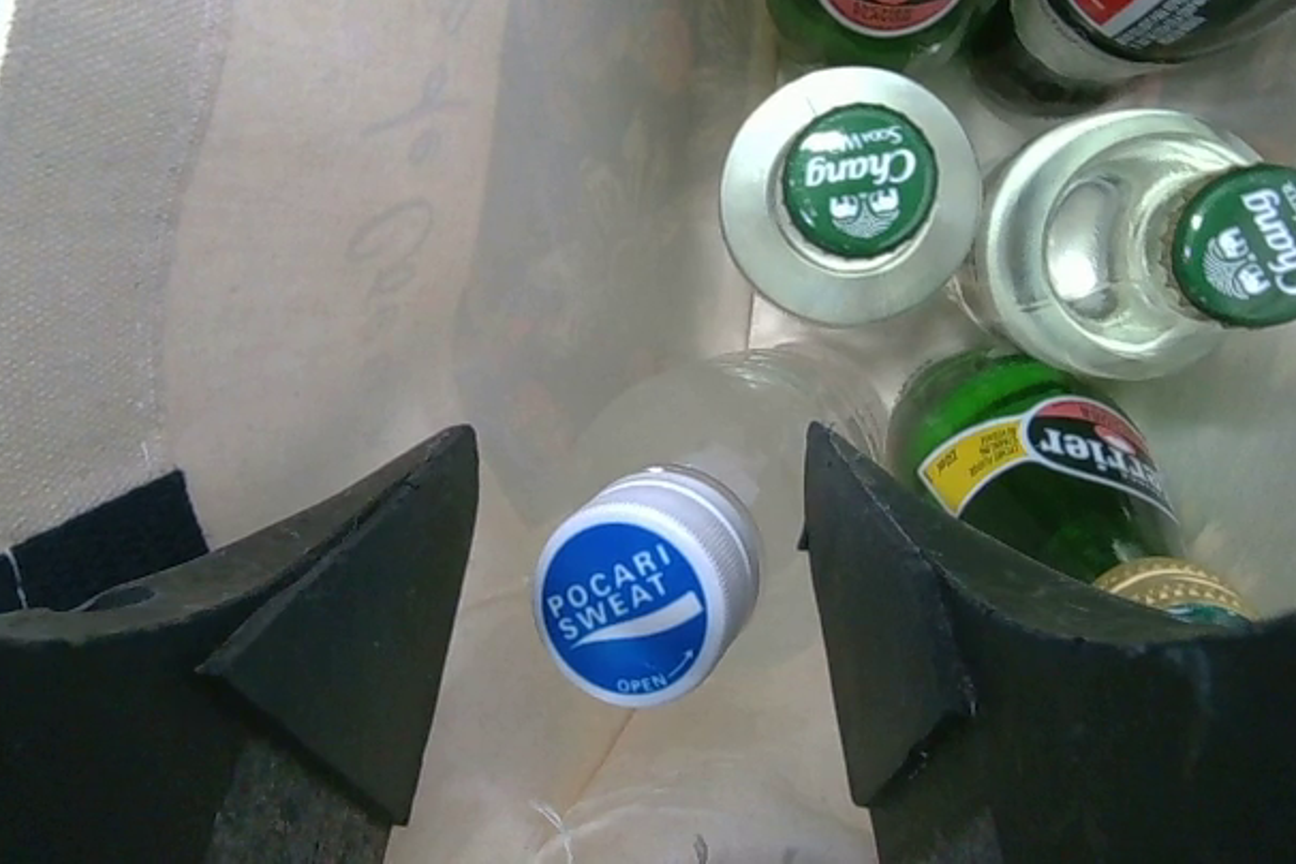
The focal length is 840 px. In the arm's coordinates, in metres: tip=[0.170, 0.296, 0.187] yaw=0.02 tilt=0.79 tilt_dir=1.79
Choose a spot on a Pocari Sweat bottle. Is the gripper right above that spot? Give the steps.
Pocari Sweat bottle: pixel (653, 576)
Going straight down, the gripper lands at: (635, 450)
Offset right in the picture ≈ 0.010 m
Offset up in the picture ≈ -0.011 m
Picture right, in the arm's axes = (cos(yaw), sin(yaw)) = (cos(0.02), sin(0.02)) = (1.000, 0.020)
Picture up, in the arm's axes = (-sin(yaw), cos(yaw)) = (-0.020, 1.000)
Move = offset right × picture right + offset up × picture up = 0.010 × (1.000, 0.020) + (-0.011) × (-0.020, 1.000) = (0.010, -0.011) m
Goal = tip + move = (0.170, 0.296) + (0.010, -0.011) = (0.180, 0.285) m
Distance to move = √(0.010² + (-0.011)²) = 0.015 m
Lined up (within 0.02 m)? 0.015 < 0.02, so yes
